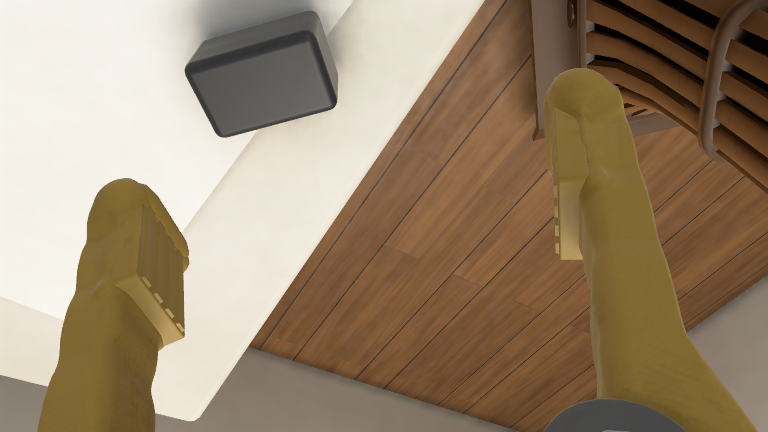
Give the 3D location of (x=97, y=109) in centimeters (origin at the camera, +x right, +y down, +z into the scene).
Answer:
(-19.8, -7.4, 35.0)

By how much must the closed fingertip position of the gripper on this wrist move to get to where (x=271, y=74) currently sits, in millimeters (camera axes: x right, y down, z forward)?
(-56, -69, 155)

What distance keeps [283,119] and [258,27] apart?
5.9 cm

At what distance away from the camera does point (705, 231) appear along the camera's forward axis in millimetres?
1454

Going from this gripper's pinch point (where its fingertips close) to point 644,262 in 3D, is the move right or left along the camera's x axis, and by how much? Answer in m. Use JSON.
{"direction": "right", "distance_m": 0.048}

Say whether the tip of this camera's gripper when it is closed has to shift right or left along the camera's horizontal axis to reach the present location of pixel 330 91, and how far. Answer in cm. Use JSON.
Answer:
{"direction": "left", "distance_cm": 2.3}

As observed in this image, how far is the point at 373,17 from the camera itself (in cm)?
32.7

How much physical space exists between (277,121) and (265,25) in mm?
60

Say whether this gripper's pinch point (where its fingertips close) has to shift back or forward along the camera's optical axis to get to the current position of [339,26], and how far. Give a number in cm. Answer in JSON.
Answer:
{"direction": "forward", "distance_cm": 19.4}

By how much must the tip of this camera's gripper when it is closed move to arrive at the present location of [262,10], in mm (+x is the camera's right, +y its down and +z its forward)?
(-68, -117, 181)

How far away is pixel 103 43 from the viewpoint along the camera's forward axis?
0.32 meters

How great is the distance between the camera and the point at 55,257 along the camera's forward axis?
1.399 ft

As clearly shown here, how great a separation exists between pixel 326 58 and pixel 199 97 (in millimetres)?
78

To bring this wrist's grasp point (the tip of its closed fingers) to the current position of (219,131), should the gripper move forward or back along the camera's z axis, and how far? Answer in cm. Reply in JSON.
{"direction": "forward", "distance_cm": 17.6}

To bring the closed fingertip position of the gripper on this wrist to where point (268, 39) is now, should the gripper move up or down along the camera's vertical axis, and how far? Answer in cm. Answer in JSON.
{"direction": "up", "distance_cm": 8.7}

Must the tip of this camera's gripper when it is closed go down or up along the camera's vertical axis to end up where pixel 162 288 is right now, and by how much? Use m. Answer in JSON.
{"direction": "down", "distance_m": 0.028}

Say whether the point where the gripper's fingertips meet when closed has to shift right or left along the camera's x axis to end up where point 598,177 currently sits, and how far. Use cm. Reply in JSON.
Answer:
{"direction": "right", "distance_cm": 4.8}

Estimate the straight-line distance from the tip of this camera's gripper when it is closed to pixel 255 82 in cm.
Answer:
18.3

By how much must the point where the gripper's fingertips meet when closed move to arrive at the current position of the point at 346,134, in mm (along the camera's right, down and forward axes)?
(-19, -49, 242)

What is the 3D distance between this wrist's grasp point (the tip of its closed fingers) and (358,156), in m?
0.26
